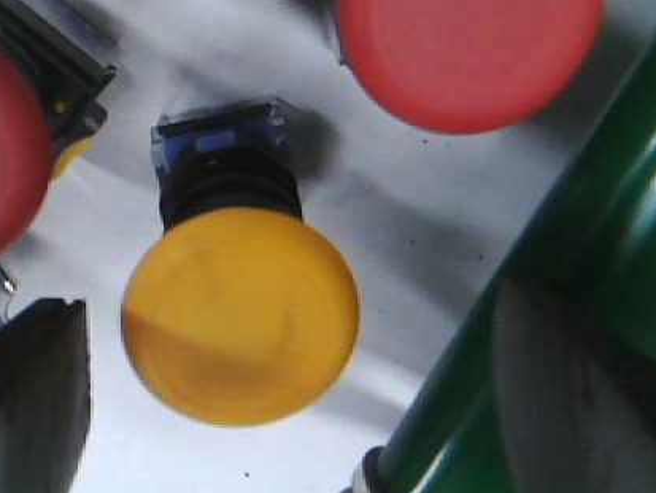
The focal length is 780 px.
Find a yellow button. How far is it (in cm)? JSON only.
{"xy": [242, 306], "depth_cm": 12.2}
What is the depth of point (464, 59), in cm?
11.2
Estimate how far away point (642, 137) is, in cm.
12.9
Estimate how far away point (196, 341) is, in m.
0.12
